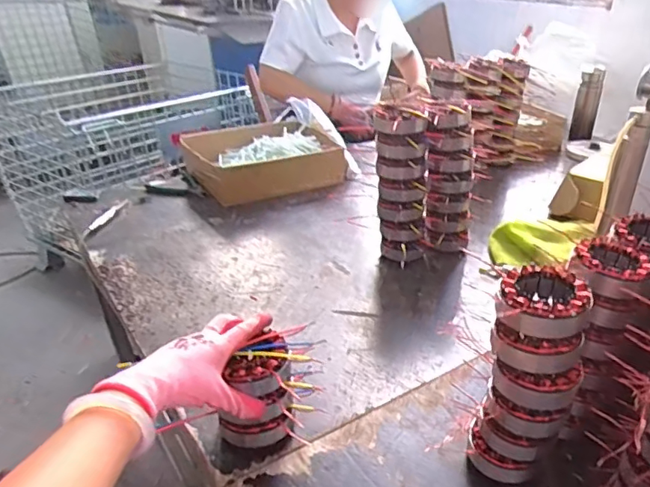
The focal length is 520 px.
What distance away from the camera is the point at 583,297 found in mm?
439

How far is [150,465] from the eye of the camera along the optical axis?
1.266 metres

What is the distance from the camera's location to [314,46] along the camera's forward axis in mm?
1590

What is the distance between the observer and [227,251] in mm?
1008

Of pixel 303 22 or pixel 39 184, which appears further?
pixel 39 184

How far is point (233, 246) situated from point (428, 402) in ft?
1.746

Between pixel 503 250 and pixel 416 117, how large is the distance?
313mm

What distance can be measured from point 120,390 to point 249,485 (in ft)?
0.638

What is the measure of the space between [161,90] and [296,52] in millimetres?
1079

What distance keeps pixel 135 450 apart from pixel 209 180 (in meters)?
0.825

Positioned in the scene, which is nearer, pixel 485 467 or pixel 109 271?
pixel 485 467

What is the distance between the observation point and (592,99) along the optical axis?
4.937ft

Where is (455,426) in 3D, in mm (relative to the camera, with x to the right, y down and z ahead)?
(161, 224, 599)

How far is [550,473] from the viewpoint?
0.530 m

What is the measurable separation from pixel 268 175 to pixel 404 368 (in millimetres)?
679

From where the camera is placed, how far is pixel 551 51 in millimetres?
1670

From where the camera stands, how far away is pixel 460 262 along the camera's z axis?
3.178 ft

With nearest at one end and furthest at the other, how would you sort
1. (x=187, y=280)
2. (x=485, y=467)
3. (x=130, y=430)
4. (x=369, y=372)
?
(x=130, y=430), (x=485, y=467), (x=369, y=372), (x=187, y=280)

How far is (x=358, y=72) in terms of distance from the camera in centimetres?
166.0

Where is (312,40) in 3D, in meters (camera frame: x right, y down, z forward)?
(-0.021, -0.565, 1.581)

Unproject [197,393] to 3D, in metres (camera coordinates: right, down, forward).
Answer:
(-0.116, 0.141, 0.494)

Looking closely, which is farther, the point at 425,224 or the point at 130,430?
the point at 425,224

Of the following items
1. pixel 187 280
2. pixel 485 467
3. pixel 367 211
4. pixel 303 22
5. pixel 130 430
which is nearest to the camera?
pixel 130 430
